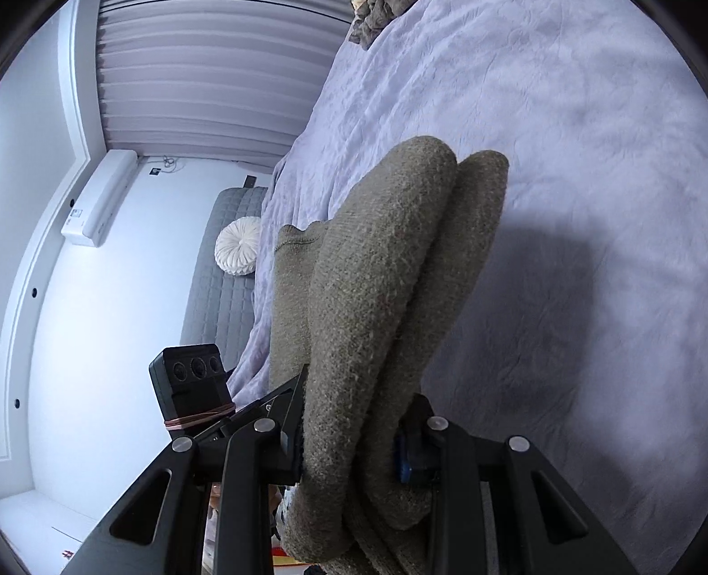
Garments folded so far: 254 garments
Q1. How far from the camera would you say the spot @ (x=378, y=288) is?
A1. ~7.0 centimetres.

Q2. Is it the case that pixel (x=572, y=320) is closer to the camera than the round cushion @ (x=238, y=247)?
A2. Yep.

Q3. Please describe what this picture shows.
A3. A black gripper holds a bunched piece of fuzzy grey-brown fabric over a pale purple sheet, with a white wall, a wall-mounted air conditioner and a round white cushion in the background.

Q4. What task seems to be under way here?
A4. Handling or folding fabric

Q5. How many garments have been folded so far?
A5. 254 garments

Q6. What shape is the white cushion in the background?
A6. Round

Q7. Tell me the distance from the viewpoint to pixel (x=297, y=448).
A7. ~7.0 centimetres.

